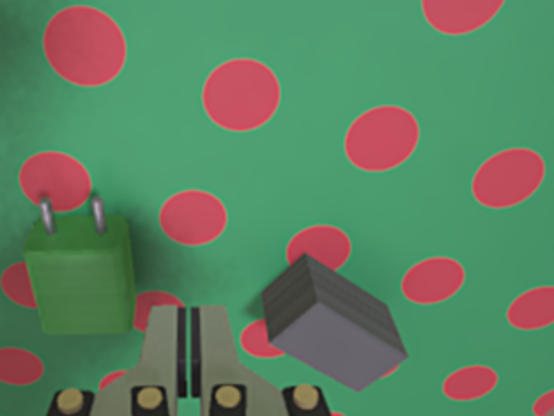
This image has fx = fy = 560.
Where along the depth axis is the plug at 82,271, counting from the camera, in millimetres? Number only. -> 200
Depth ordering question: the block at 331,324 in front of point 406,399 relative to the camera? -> yes
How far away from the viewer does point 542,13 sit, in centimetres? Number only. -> 19.3
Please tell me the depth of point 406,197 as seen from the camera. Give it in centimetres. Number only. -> 22.9
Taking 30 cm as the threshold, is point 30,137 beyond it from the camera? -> no
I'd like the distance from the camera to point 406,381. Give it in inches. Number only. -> 11.6
